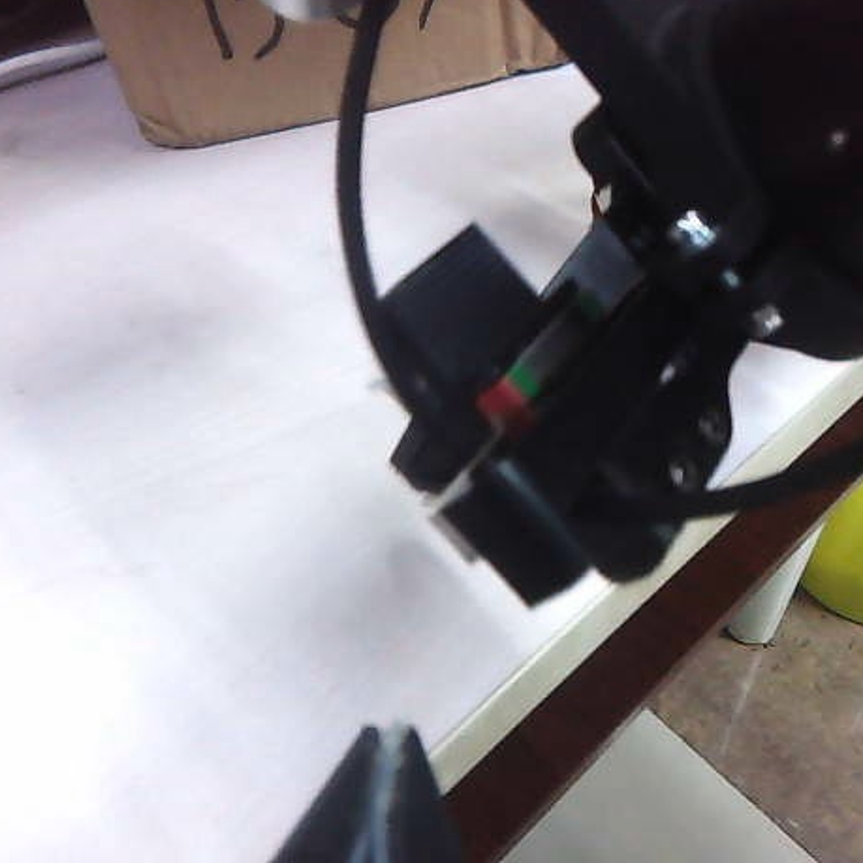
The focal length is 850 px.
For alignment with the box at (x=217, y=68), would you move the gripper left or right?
Left

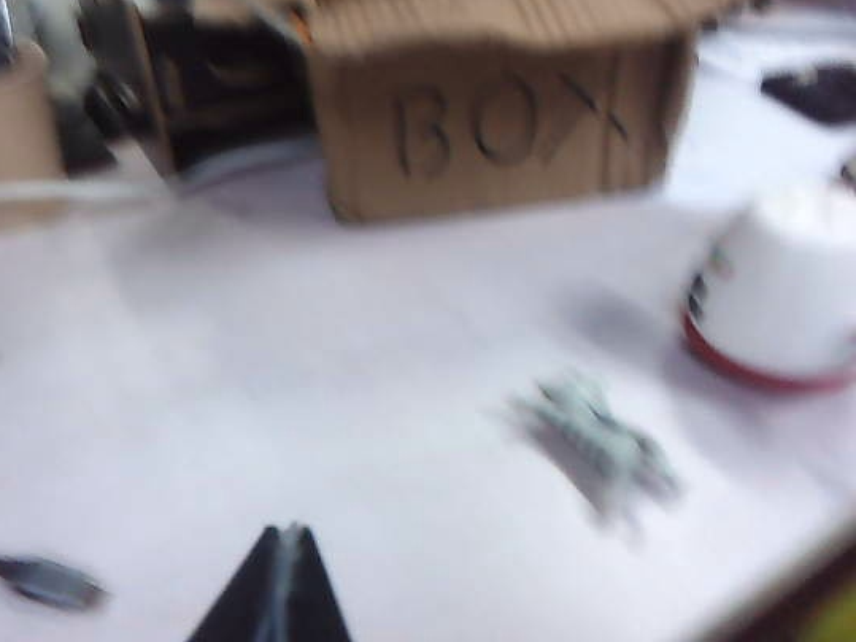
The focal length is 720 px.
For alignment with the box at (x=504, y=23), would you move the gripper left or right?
Right

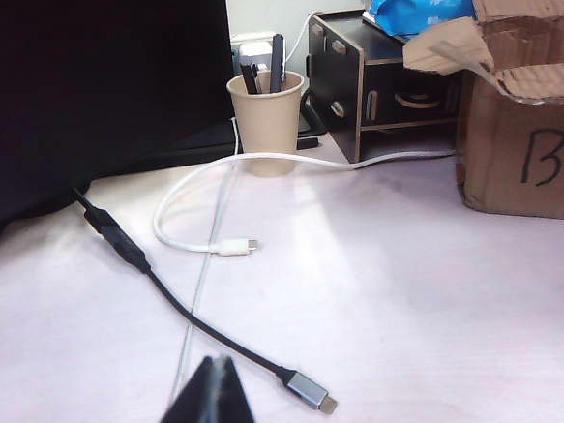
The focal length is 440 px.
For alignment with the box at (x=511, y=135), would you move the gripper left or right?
Right

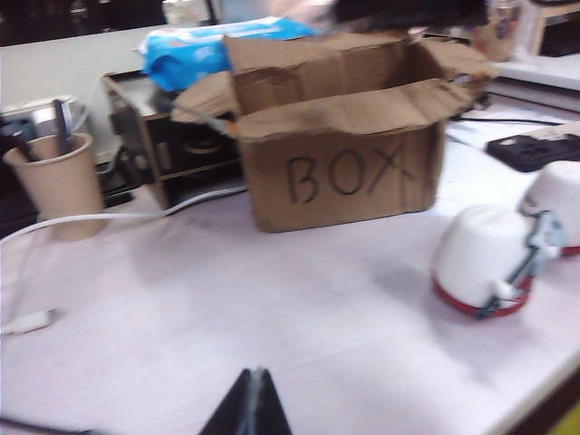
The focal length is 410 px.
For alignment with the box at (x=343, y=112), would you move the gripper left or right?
Right

